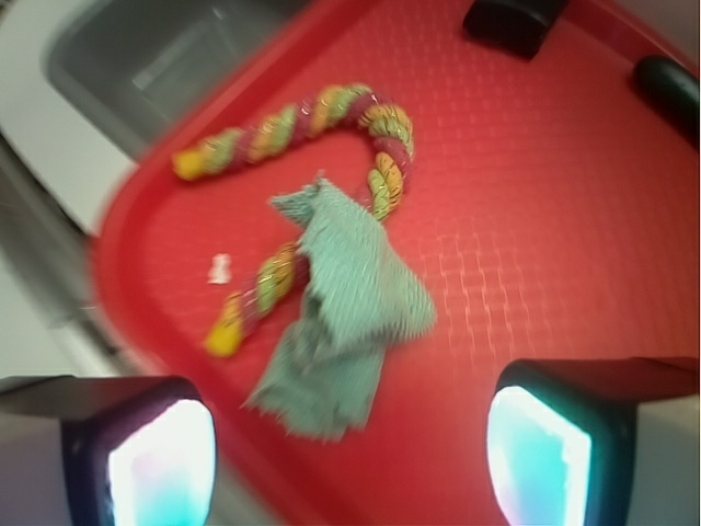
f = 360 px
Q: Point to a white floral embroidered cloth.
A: White floral embroidered cloth not visible.
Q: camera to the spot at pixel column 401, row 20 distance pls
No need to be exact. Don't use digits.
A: Nineteen centimetres.
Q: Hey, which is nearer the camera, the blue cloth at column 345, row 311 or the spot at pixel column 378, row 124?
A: The blue cloth at column 345, row 311.
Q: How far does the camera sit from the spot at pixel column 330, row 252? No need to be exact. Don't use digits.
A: Ten centimetres.
